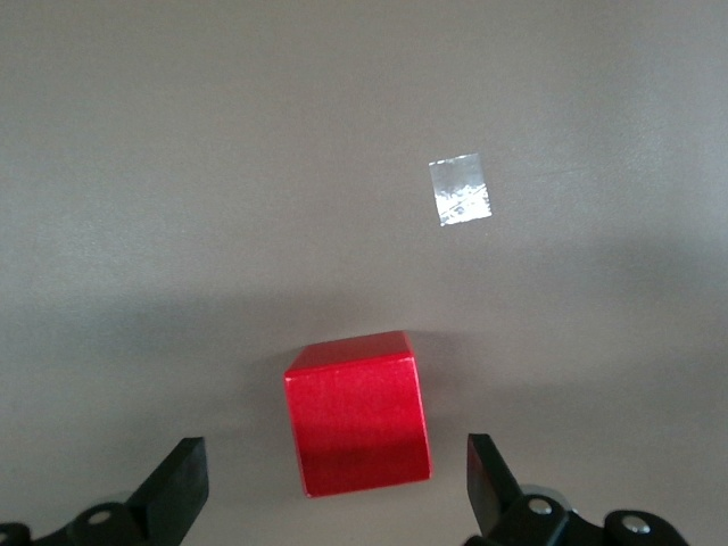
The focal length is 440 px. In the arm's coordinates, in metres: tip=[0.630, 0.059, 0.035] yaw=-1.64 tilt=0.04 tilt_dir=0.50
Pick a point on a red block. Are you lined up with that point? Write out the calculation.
Red block: at (358, 411)
Where the gripper would land: (339, 444)
Offset right in the image: about 0.008 m
Offset up in the image: about 0.013 m
Image right, in the arm's axes = (cos(yaw), sin(yaw)) = (cos(-1.64), sin(-1.64)) = (-0.069, -0.998)
Image up, in the arm's axes = (-sin(yaw), cos(yaw)) = (0.998, -0.069)
Move = offset right * image right + offset up * image up = 0.008 * (-0.069, -0.998) + 0.013 * (0.998, -0.069) = (0.012, -0.009) m
New position = tip + move = (0.630, 0.059) + (0.012, -0.009) = (0.642, 0.050) m
Length of the move = sqrt(0.012^2 + (-0.009)^2) = 0.015 m
Lined up (within 0.02 m)? 0.015 < 0.02, so yes
